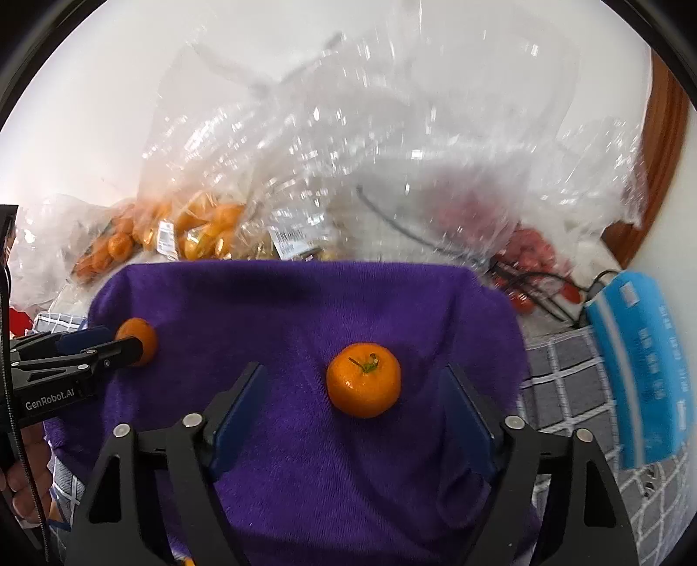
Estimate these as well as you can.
> Tell me the distance from the viewpoint to point (488,130).
The camera sees point (488,130) at a depth of 107mm.
> Say how far point (238,199) is from point (301,121).
Between point (238,199) and point (301,121), the distance is 114mm.
> Looking at this photo, is point (346,351) or point (329,268) farther from where the picture was taken?
For point (346,351) versus point (329,268), the deeper object is point (329,268).
> Give me the direct distance from point (488,130) to point (282,141).
distance from point (488,130) to point (282,141) is roughly 160mm
> What distance separates point (301,121) from the camera?
The estimated depth of point (301,121) from the camera is 171mm.
> Estimate the camera's range to point (282,141).
The scene depth at point (282,141) is 191mm.
> Seen from the camera, which is farther off, point (238,199) or point (160,384)?
Between point (238,199) and point (160,384), the object deeper in the scene is point (238,199).
